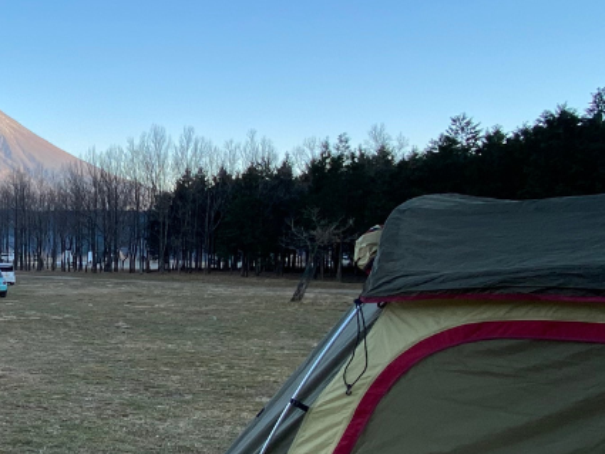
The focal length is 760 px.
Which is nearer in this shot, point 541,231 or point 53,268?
point 541,231

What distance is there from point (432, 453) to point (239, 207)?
1975 inches

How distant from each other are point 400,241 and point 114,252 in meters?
62.8

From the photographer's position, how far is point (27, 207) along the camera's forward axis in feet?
221

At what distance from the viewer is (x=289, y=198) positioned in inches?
2078

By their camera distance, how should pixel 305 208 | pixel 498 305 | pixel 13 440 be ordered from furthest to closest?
1. pixel 305 208
2. pixel 13 440
3. pixel 498 305

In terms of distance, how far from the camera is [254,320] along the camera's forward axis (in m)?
22.8

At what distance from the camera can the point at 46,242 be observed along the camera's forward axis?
2753 inches

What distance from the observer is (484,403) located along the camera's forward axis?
133 inches

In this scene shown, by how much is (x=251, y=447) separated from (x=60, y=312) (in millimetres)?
20865

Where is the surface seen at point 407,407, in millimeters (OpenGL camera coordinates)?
(408, -786, -3509)

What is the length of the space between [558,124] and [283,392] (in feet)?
122

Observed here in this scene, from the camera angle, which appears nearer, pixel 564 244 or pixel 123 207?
pixel 564 244

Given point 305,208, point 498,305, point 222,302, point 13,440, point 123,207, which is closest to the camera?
point 498,305

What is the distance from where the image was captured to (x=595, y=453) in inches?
124

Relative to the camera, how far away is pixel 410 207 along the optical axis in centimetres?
426

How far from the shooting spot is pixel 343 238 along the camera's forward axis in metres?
45.3

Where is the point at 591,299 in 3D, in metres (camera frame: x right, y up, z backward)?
(0.96, -0.27, -3.16)

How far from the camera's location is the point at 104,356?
45.7 ft

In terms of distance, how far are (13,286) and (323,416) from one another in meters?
37.4

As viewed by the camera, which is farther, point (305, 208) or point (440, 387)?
point (305, 208)

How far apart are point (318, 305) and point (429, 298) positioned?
26.9 meters

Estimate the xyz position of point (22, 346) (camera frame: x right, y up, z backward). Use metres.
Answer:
(-5.78, -2.50, -14.84)
